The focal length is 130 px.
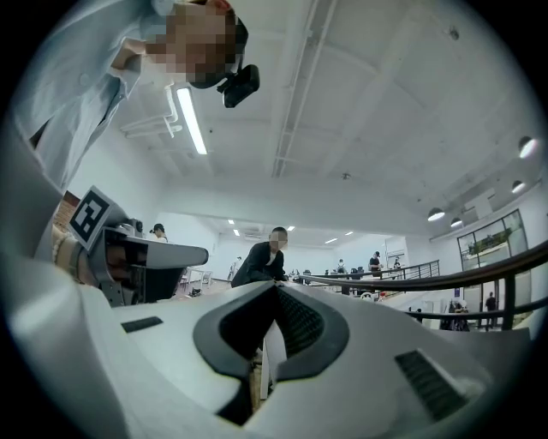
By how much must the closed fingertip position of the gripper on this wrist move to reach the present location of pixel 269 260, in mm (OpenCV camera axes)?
(-53, 409, 1264)

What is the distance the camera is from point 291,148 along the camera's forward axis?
2732 millimetres

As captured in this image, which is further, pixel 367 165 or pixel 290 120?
pixel 367 165

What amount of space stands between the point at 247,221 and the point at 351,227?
278.6 cm

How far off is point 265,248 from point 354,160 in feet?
10.101

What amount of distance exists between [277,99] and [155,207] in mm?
3498

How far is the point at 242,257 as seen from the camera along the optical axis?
5.754 metres

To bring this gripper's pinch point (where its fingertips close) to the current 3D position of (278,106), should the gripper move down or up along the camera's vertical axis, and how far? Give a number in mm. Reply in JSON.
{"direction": "up", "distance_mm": 1828}

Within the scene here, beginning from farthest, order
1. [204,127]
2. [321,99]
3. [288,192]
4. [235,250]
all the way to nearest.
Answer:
[235,250] → [288,192] → [204,127] → [321,99]

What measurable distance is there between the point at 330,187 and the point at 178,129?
11.997ft

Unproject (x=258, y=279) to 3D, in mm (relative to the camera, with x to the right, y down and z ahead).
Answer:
(-153, 566, 1125)

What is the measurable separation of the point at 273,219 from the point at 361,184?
3004mm

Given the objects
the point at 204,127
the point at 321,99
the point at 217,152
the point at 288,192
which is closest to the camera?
the point at 321,99

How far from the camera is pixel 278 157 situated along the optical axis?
2380mm

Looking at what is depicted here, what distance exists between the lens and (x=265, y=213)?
3086mm

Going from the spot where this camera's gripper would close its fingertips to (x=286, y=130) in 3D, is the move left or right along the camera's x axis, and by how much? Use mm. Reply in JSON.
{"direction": "right", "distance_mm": 222}

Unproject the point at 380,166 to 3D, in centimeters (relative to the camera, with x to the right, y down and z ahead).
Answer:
(281.8, -135.8, 276.1)

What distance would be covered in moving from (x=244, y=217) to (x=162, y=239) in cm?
176.0

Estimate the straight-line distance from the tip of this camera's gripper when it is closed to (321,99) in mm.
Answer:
2716

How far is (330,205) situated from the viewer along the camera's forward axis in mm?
3328

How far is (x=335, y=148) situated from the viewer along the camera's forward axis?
8.325 feet

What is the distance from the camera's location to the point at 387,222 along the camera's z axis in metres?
3.439

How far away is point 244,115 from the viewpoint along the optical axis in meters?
1.932

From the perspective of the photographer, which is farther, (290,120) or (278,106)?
(290,120)

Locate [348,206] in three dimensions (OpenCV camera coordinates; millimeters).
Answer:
(2070, -326, 3376)

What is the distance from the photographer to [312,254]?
5837 millimetres
